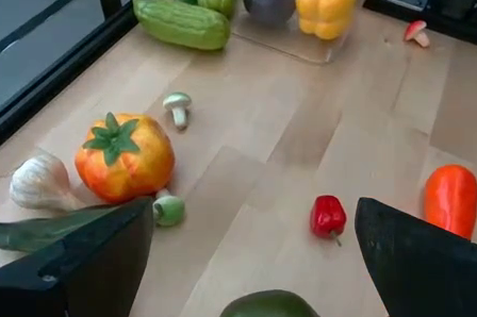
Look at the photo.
**Question:** Does the green cucumber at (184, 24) fail to be farther from the lens than the green fruit at (269, 315)?
**Answer:** no

**Question:** If the green fruit at (269, 315) tows the garlic bulb behind it, which way is the pair heading in the image, left or right?
**Answer:** right

**Question:** When packing items in order from the camera's right side to its left side, would the gripper be packed before the green cucumber?
**Answer:** yes

**Question:** If things can only be pushed leftward in the camera's view, which of the orange tomato at (125, 154) or the garlic bulb should be pushed to widen the gap between them?
**Answer:** the garlic bulb

**Question:** If I tell a helper to swap the green fruit at (269, 315) with the green cucumber, in which direction would they carry the green cucumber across the image, right or left?
**Answer:** right

**Question:** If the gripper's shell got scuffed by the orange tomato at (125, 154), which side, right or left in the camera's view, would the scuff most likely be on?
**Answer:** left

